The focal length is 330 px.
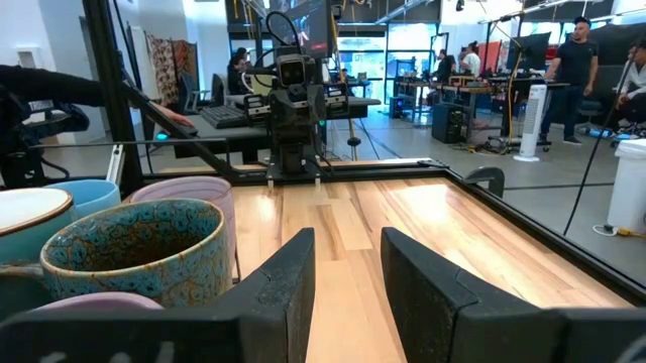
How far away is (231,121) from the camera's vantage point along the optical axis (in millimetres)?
1127

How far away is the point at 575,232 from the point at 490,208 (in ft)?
7.516

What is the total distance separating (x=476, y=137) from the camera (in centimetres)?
478.8

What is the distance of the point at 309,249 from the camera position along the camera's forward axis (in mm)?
87

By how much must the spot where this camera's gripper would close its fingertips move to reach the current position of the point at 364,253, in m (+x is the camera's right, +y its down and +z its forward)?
(0.053, 0.079, 0.360)

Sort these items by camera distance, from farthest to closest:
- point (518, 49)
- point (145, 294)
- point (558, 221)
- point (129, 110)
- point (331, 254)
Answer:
point (518, 49) > point (558, 221) > point (129, 110) > point (331, 254) > point (145, 294)

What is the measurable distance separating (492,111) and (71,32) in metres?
6.269

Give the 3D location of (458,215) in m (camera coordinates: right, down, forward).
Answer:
(0.251, 0.055, 0.593)

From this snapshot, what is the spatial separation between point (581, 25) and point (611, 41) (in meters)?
0.556

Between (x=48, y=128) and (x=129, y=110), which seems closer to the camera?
(x=129, y=110)

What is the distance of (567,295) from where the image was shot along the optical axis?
0.371 meters

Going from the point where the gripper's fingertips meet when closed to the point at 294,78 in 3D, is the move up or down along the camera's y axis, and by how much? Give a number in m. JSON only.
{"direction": "up", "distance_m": 0.209}

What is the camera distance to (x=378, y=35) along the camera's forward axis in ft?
17.726

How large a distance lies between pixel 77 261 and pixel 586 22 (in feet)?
17.370

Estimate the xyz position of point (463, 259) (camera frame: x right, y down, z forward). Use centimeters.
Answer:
(19.7, 10.2, 44.8)

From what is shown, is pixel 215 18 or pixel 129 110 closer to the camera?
pixel 129 110

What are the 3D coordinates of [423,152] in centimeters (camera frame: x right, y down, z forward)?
(138.7, -43.6, 441.4)

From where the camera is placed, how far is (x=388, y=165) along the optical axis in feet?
2.785

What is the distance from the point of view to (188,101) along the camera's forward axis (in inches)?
197.18

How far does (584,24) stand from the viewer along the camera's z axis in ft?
12.595

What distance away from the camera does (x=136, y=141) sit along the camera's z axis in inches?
28.06

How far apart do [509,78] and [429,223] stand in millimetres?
4535

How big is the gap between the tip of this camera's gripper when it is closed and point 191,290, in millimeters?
121

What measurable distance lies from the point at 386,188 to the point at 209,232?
54.9 centimetres

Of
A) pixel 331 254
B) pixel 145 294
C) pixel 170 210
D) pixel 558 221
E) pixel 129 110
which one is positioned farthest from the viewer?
pixel 558 221

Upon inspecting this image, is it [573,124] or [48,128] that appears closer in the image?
[48,128]

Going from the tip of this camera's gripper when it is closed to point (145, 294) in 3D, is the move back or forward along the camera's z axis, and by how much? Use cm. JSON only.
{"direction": "forward", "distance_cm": 6.2}
